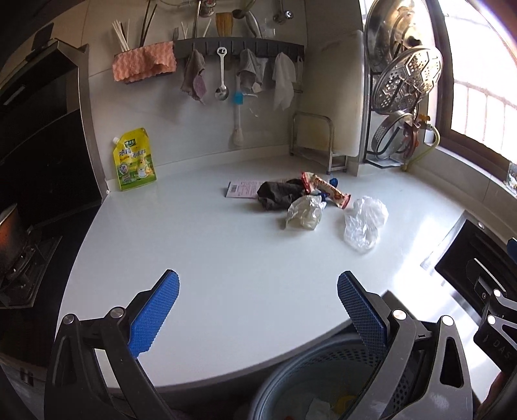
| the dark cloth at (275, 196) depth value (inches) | 15.0 |
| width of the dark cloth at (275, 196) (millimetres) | 53 |
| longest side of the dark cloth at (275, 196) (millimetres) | 91 |
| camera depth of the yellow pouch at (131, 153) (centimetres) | 49.8 |
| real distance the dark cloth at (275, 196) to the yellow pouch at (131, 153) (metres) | 0.464 |
